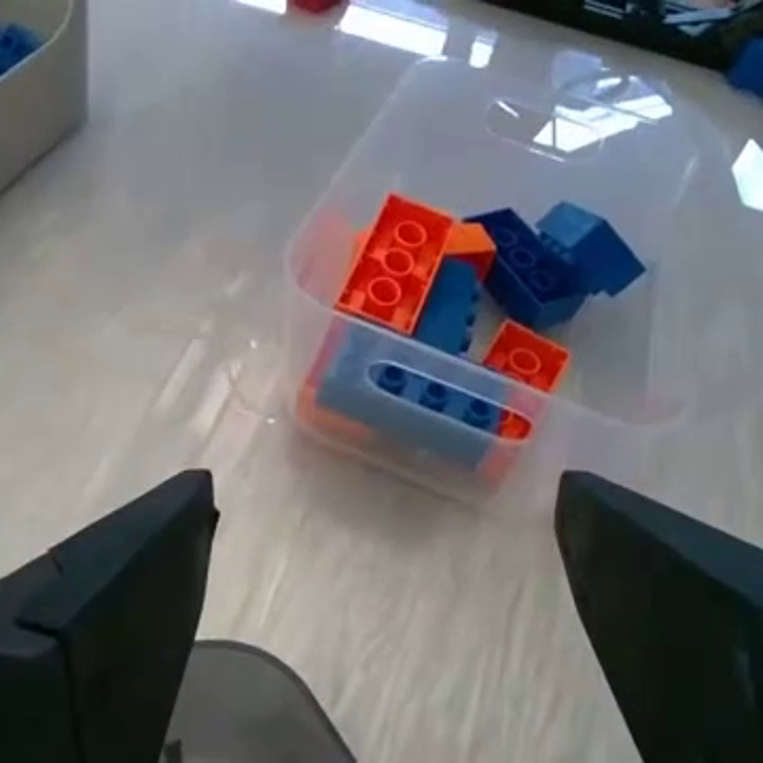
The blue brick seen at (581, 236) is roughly 2.3 cm across.
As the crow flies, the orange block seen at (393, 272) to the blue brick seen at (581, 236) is 9.9 cm.
